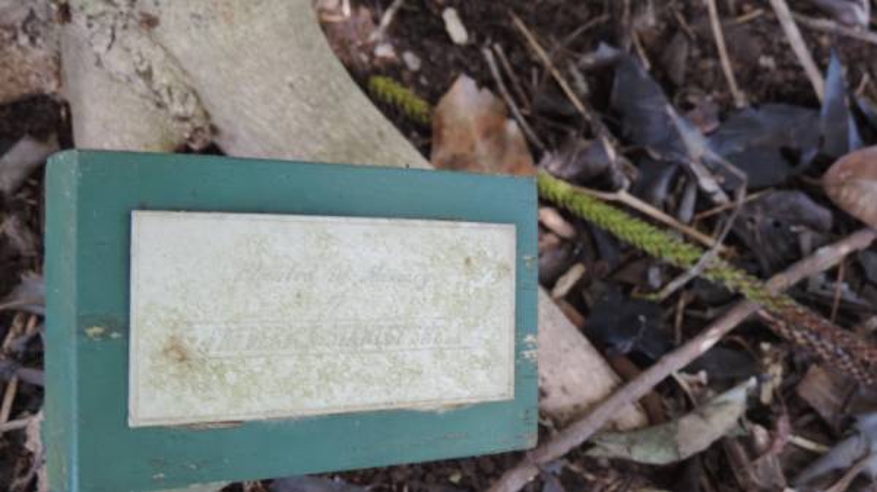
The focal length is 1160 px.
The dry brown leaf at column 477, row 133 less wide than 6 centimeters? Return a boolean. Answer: true
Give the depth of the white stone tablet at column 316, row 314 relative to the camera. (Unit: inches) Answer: 15.0 inches
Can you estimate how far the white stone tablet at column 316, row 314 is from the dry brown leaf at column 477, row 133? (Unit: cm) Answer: 14.1 centimeters
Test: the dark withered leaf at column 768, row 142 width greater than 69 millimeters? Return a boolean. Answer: false
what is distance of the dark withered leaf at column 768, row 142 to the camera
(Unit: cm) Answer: 50.9 centimeters
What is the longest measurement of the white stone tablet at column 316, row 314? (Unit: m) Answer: 0.125 meters
